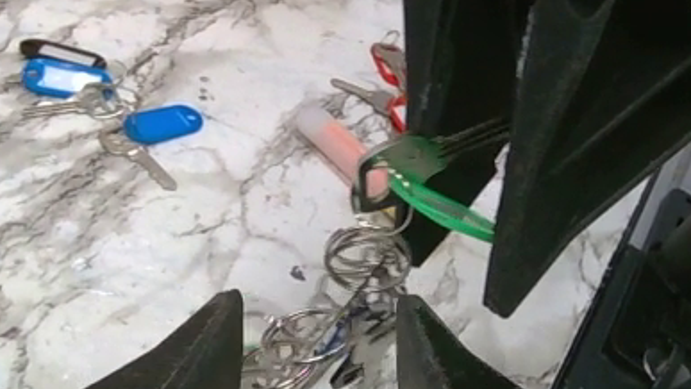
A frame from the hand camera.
**Question:** How far must the jaws travel forward to reach the level of the key at [116, 145]?
**Answer:** 19.2 centimeters.

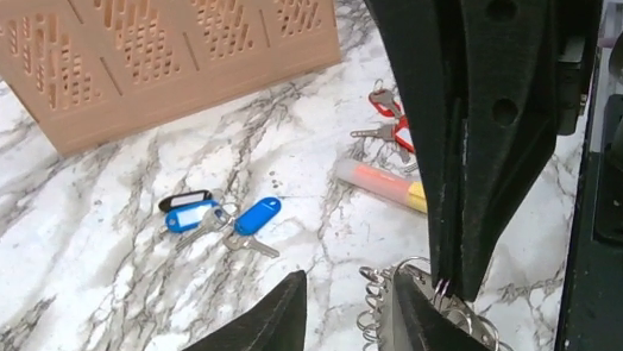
**Question:** How far must the jaws travel forward to reach the level of the key at [216, 219]?
**Answer:** 18.5 centimeters.

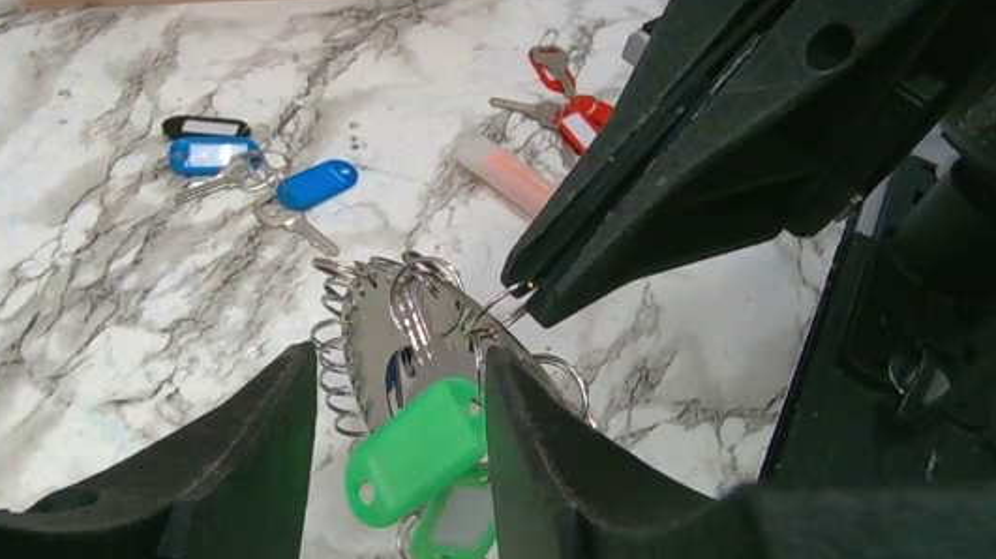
**Question:** How far must the jaws travel forward to reach the level of the small tube at [529, 190]?
**Answer:** 20.8 centimeters.

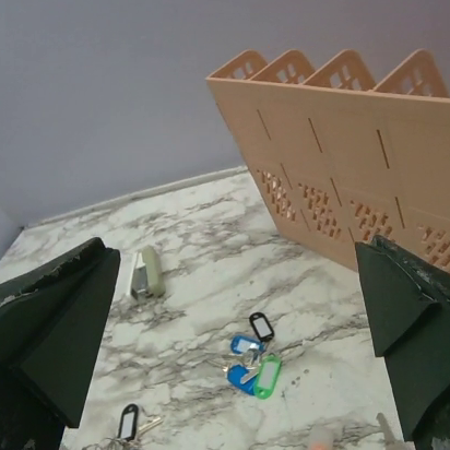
**Question:** How far must the jaws travel forward to reach the level of the green-tagged key at [268, 374]?
**Answer:** 7.4 centimeters.

